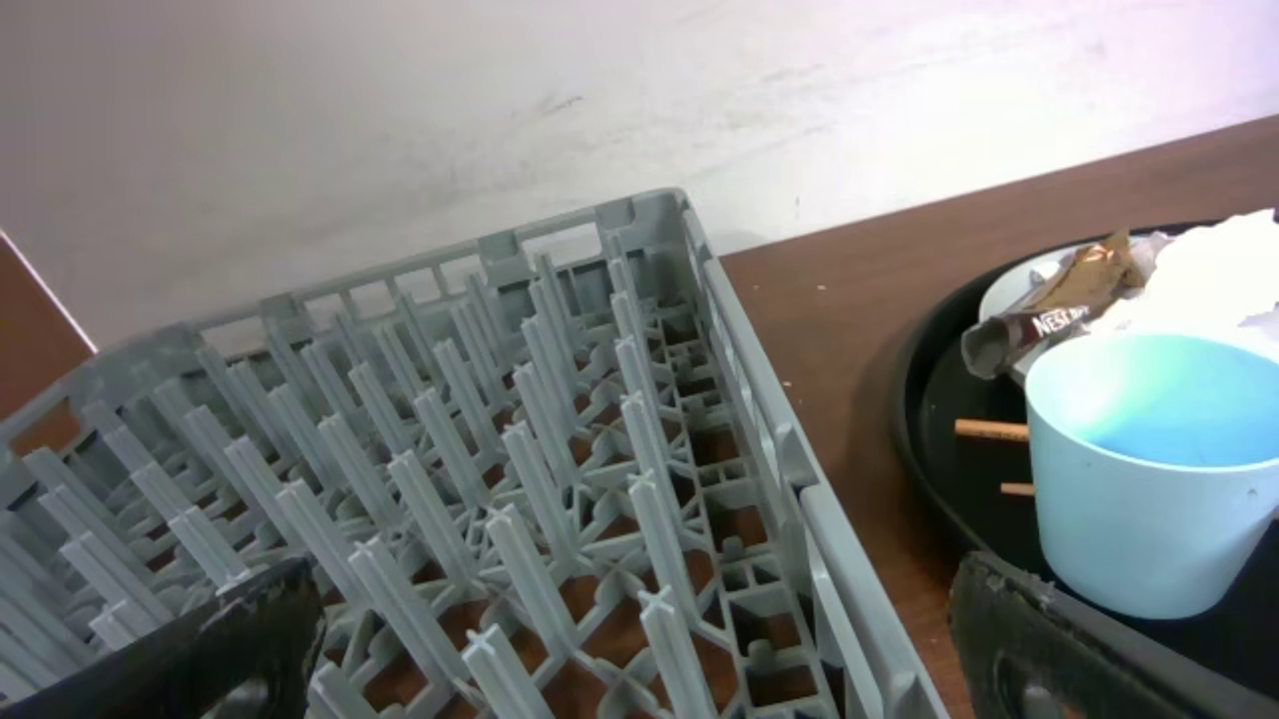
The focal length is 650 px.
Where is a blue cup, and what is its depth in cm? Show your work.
Position in the image: (1152, 406)
Edges: (1152, 334), (1152, 618)
Size in the image = 618 - 334 = 284 px
Actual size ~ 10.0 cm
Depth = focal length * actual size / size in the image = 650 * 10.0 / 284 = 22.9 cm
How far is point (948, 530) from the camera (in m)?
0.27
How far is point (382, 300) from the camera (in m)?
0.53
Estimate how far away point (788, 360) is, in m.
0.44
